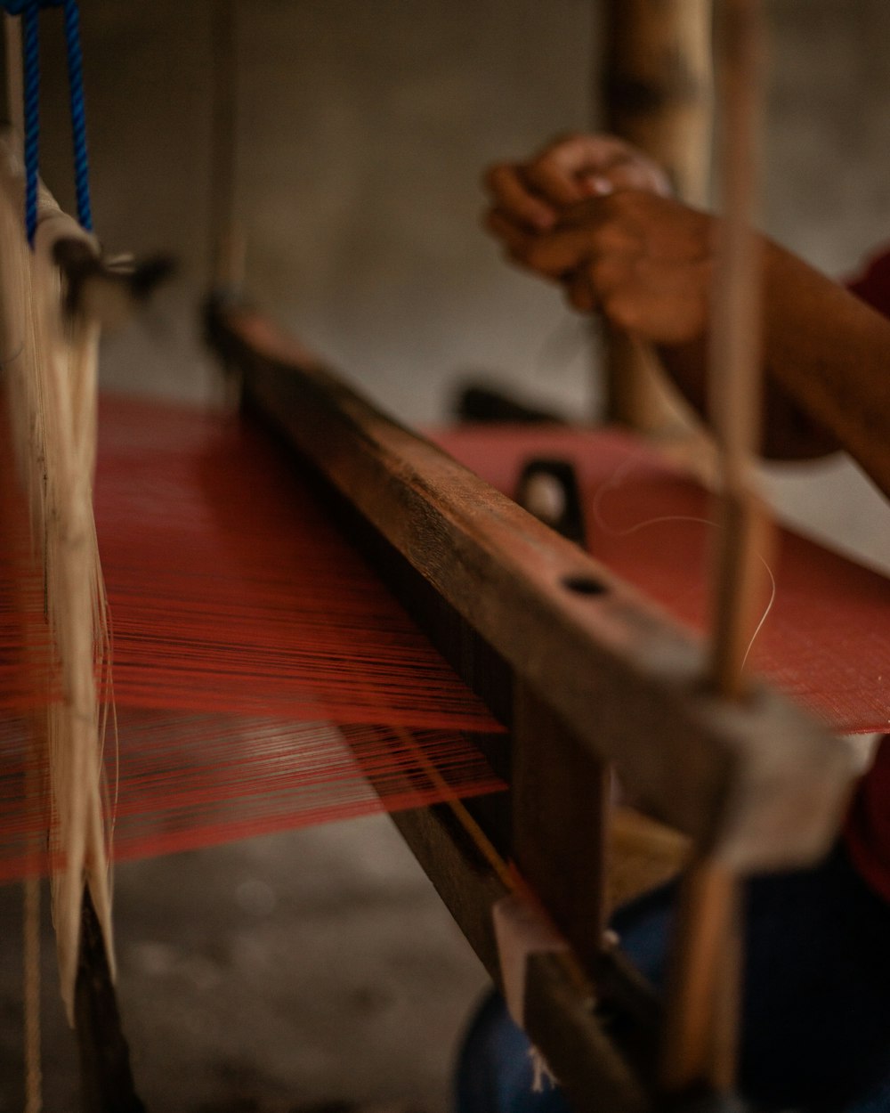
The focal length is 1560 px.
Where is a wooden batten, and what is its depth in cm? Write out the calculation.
Position in the image: (563, 626)
Edge pixels: (216, 323), (821, 848)
Span in pixels = √((821 - 216)² + (848 - 323)²) = 801 px
Physical span ≈ 48.0 cm
Depth = focal length × physical span / span in pixels = 1560 × 48.0 / 801 = 93.5 cm
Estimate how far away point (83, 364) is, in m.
0.998
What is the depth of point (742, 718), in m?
0.857
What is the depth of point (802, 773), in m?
0.853
